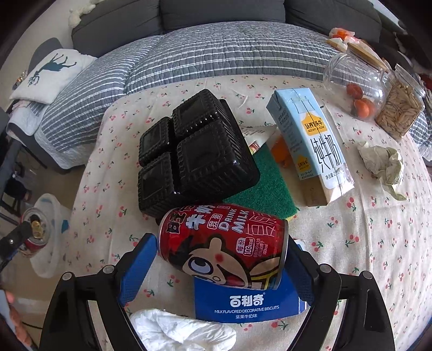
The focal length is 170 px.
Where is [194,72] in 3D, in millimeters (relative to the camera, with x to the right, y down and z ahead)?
(-47, -242, 280)

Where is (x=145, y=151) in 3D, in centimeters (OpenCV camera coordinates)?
(-7.5, -4.0, 16.1)

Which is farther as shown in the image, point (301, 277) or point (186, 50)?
point (186, 50)

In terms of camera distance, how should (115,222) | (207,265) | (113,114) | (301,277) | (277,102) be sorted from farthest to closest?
1. (113,114)
2. (115,222)
3. (277,102)
4. (207,265)
5. (301,277)

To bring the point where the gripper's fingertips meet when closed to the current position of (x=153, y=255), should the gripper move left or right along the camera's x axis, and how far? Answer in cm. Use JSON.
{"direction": "left", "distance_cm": 4.5}

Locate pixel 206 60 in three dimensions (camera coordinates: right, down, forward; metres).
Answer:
(-0.021, -0.266, 0.264)

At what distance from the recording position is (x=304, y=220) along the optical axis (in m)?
0.151

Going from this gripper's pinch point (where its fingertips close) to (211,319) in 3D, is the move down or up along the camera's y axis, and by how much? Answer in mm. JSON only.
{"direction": "down", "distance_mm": 72}

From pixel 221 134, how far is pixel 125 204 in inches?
5.60

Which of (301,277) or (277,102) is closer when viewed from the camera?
(301,277)

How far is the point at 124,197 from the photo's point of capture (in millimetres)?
184

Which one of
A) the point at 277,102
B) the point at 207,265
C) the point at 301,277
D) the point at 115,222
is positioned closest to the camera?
the point at 301,277

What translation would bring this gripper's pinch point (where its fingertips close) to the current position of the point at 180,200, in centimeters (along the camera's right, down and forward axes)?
(-3.0, -2.8, 0.1)

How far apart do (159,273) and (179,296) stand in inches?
1.17

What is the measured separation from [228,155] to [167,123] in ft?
0.296

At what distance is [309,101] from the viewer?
0.431 ft

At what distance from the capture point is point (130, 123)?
247mm

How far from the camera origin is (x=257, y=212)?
0.106 metres

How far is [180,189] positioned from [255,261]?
7.5cm

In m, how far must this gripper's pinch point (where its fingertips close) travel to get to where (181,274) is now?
0.058

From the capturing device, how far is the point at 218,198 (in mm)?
133

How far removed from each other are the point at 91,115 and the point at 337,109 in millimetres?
575

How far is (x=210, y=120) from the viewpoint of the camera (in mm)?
133

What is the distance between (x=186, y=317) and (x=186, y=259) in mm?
54

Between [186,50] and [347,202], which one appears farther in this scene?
[186,50]

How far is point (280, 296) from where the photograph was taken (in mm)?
109

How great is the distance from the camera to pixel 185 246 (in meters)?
0.100
